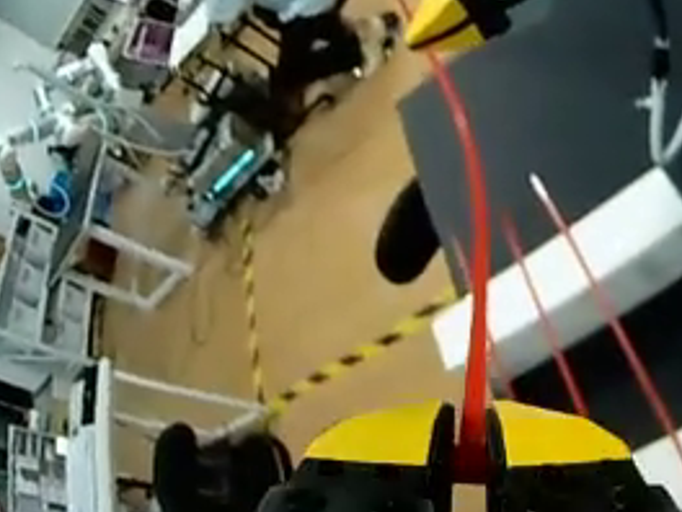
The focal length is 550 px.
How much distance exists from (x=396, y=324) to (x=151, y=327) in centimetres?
224.9

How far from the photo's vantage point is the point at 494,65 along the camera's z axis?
782 millimetres

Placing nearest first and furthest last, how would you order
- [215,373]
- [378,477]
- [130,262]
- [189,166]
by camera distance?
[378,477], [215,373], [189,166], [130,262]

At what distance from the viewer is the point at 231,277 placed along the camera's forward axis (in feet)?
9.353

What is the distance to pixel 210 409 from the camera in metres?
2.637

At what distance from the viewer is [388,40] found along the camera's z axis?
248.1 centimetres

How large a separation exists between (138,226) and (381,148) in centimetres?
289.5

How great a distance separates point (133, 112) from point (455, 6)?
2.828 metres

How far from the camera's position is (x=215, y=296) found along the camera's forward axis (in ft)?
9.601

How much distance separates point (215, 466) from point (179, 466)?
7.52 inches

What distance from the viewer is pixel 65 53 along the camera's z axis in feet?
17.926

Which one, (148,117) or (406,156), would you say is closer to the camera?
(406,156)

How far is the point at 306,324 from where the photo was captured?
2242 millimetres

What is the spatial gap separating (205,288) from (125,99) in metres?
1.138

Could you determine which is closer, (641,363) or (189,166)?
(641,363)

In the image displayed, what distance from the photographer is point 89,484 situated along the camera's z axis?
1611mm

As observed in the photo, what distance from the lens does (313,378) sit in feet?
6.897

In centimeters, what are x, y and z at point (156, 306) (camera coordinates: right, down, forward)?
(-125.6, 36.5, 355.5)

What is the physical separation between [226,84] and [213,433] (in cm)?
172.4

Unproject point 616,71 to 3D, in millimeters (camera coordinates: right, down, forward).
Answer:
(349, -235, 609)

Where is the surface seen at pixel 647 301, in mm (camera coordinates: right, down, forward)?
(309, 56, 501)

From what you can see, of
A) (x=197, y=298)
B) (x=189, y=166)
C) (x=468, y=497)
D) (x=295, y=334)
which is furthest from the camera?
(x=197, y=298)

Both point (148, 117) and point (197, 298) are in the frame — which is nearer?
point (148, 117)
